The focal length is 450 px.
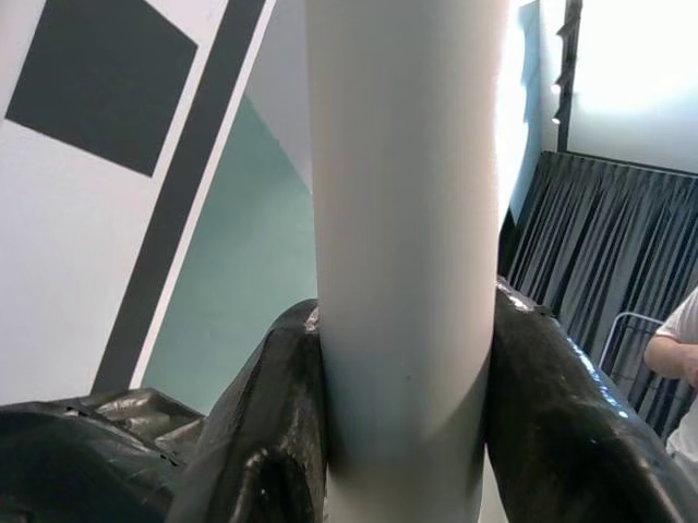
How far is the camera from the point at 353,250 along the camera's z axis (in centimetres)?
6.4

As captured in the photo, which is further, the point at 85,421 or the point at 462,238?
the point at 85,421

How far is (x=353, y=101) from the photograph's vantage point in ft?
0.197

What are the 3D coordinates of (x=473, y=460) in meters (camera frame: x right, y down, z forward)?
(0.020, 0.034, 0.074)

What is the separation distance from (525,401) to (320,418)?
0.030m

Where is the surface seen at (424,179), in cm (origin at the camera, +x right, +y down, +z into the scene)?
(0.9, -1.1, 6.0)

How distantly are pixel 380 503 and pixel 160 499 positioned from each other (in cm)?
41.4

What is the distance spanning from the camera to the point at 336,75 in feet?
0.200

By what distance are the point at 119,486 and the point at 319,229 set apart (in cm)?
45.0

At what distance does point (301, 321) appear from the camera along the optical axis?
2.98 inches

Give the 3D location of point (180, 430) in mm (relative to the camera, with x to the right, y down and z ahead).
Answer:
(-234, 228, 583)

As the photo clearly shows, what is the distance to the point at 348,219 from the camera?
6.3cm

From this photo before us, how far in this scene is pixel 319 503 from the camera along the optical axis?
67mm

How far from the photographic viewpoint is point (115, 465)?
421 millimetres

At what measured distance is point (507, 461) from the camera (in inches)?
2.67

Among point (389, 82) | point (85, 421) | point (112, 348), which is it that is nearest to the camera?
point (389, 82)

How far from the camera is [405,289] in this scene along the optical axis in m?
0.062

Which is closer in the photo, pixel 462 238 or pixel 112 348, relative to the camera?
pixel 462 238

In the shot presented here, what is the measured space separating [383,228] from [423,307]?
1.3 centimetres

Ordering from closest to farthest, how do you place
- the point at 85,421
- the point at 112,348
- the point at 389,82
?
the point at 389,82, the point at 85,421, the point at 112,348

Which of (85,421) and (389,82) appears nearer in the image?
(389,82)
